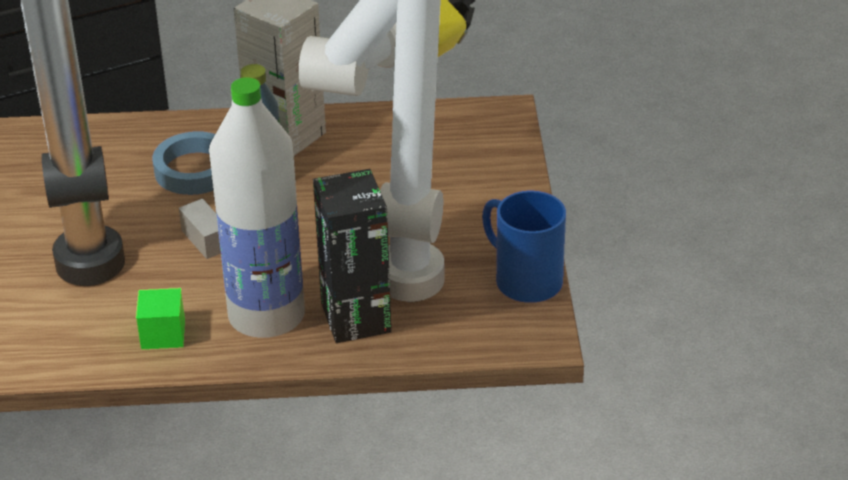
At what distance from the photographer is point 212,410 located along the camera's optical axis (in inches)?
123.21

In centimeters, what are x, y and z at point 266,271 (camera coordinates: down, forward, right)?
(3.4, 193.4, -17.2)

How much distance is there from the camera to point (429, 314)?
6.627ft

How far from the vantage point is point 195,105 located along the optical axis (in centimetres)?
386.7

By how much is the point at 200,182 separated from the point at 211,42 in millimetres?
1923

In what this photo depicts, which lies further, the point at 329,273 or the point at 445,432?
the point at 445,432

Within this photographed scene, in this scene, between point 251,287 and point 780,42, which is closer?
point 251,287

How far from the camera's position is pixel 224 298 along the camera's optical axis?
2.05 m

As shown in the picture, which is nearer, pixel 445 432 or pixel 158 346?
pixel 158 346

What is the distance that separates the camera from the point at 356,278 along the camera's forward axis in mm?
1932

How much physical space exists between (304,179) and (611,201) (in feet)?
4.78

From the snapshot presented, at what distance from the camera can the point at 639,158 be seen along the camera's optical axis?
369.3 cm

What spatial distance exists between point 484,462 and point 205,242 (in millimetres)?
1071

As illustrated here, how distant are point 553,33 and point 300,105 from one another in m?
1.92

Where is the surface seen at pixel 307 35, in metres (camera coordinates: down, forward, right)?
(-0.252, 2.184, -0.144)

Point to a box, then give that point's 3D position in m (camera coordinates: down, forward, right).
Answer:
[278,53], at (-0.227, 2.160, -0.177)

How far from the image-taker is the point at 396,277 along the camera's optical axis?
2.02 m

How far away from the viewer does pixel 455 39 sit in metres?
2.07
